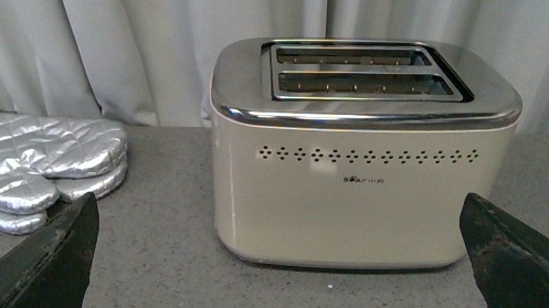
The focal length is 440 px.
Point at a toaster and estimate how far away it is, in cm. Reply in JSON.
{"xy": [352, 145], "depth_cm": 33.1}
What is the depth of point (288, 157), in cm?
34.2
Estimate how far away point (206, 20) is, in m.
0.538
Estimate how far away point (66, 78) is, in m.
0.589
